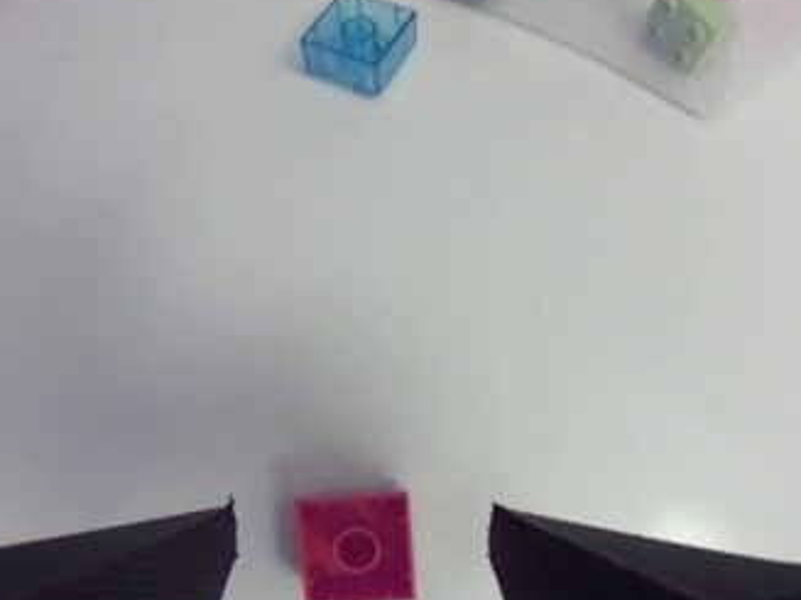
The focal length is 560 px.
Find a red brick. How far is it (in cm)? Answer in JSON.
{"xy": [353, 552], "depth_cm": 15.2}
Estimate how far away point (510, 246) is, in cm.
18.1
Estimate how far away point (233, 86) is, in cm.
19.5
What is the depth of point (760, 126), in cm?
18.3
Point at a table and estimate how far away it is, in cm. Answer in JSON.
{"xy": [714, 331], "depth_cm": 17.3}
